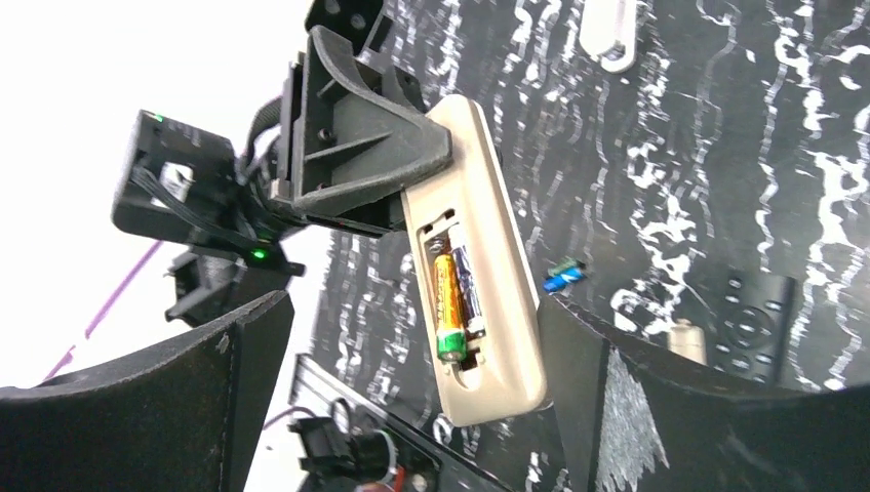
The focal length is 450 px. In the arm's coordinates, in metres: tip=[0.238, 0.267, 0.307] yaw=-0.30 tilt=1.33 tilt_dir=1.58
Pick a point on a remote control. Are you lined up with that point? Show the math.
Remote control: at (505, 297)
Going straight down, the gripper lands at: (456, 309)
Error right in the image ≈ 0.016 m
Error up in the image ≈ 0.002 m
Image right, in the arm's axes = (cos(yaw), sin(yaw)) = (cos(-0.30), sin(-0.30)) = (0.955, -0.296)
Image up, in the arm's axes = (-sin(yaw), cos(yaw)) = (0.296, 0.955)
Move = error right × image right + error up × image up = 0.016 × (0.955, -0.296) + 0.002 × (0.296, 0.955) = (0.016, -0.003) m
Target = tip + move = (0.238, 0.267) + (0.016, -0.003) = (0.254, 0.264) m
Length of the move = √(0.016² + (-0.003)²) = 0.016 m
Lined up (within 0.02 m)? 0.016 < 0.02, so yes
